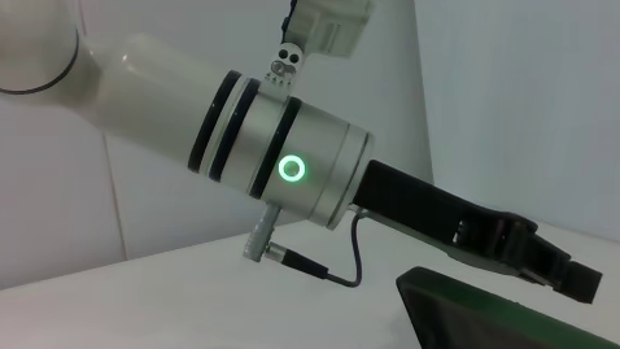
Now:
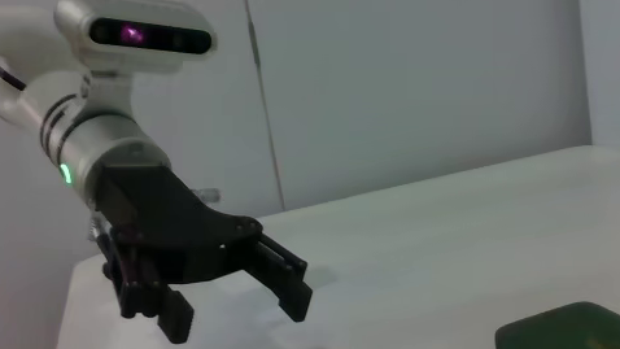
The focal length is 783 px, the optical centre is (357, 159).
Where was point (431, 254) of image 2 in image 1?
[274, 304]
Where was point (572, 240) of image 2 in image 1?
hidden
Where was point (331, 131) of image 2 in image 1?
[177, 179]
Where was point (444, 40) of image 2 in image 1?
[292, 90]
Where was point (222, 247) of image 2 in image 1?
moved
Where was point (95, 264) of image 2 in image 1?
out of view
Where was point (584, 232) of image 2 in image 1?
hidden
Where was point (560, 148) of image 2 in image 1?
hidden
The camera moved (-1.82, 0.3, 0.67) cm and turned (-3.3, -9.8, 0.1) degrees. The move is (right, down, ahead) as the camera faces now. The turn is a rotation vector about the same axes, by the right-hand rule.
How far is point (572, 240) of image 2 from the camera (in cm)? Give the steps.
In image 1: hidden, so can't triangulate
Depth by eye ≈ 63.8 cm
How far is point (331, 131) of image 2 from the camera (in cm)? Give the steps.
In image 1: (177, 179)
Lens distortion: small
With the camera's turn undone = (177, 179) rotated by (3.3, 9.8, -0.1) degrees = (314, 134)
Parallax in x = 314 − 331 = -17 px
Pixels from centre = 314 − 357 = -43 px
Depth = (focal length × move right − pixels from centre × move ahead) / parallax = (783 × (-1.82) − (-43) × 0.67) / (-17) = (-1425.06 − (-28.81)) / (-17) = -1396.25 / (-17) = 82.1 cm
